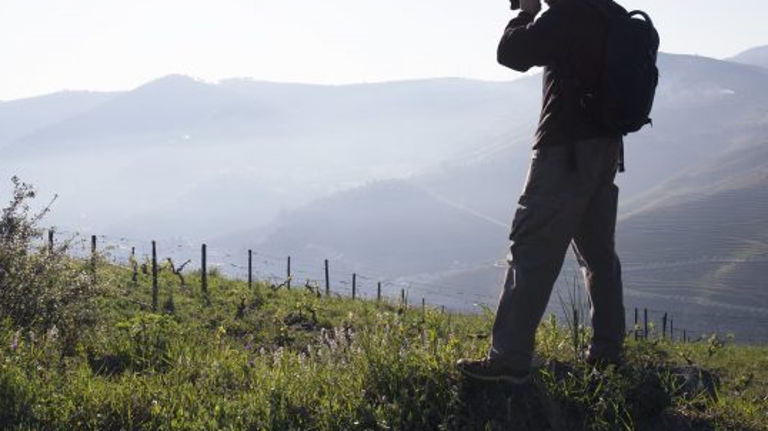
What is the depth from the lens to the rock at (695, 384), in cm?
451.6
